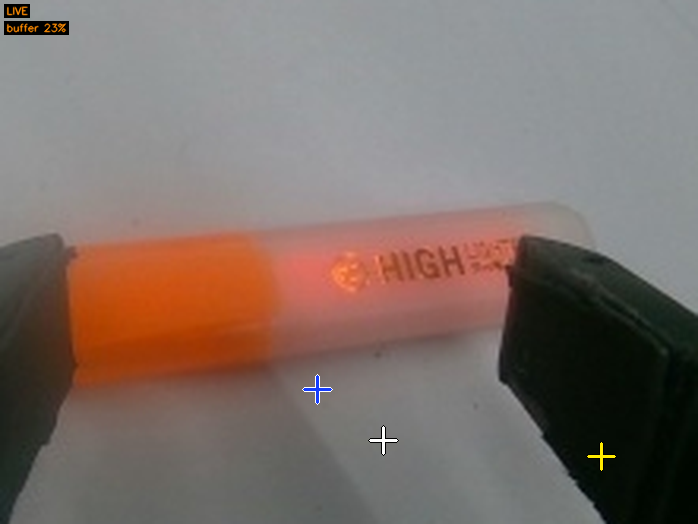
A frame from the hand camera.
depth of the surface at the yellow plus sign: 8.5 centimetres.
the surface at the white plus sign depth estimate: 13.8 centimetres.
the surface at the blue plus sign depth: 13.6 centimetres.
